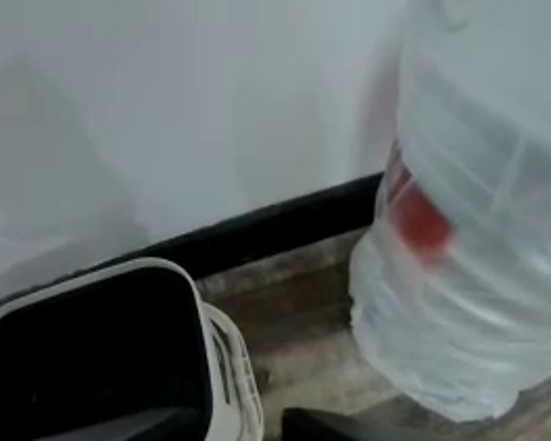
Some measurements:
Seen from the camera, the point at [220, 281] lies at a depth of 46.6cm.
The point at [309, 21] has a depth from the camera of 25.8cm.
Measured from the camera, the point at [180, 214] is 37.6cm away.
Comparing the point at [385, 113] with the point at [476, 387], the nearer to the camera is the point at [476, 387].
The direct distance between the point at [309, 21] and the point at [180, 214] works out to 25.1cm.
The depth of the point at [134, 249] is 39.4cm.
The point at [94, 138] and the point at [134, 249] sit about 17.3cm from each other.
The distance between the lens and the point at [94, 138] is 27.0cm.
